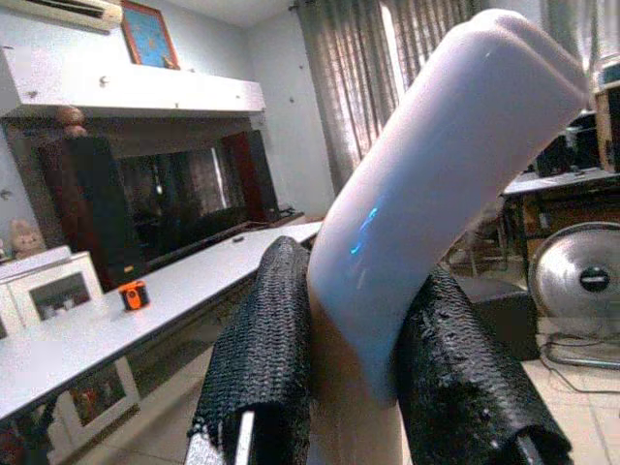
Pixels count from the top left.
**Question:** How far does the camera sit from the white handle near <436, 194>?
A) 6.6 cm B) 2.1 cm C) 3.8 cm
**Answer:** A

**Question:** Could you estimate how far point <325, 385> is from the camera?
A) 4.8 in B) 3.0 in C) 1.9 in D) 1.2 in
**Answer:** B

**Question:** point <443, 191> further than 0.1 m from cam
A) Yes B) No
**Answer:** B

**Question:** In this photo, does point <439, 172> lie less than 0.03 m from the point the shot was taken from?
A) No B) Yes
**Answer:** A

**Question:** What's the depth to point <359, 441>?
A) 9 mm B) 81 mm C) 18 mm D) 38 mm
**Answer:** B

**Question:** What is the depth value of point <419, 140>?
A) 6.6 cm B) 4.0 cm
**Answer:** A

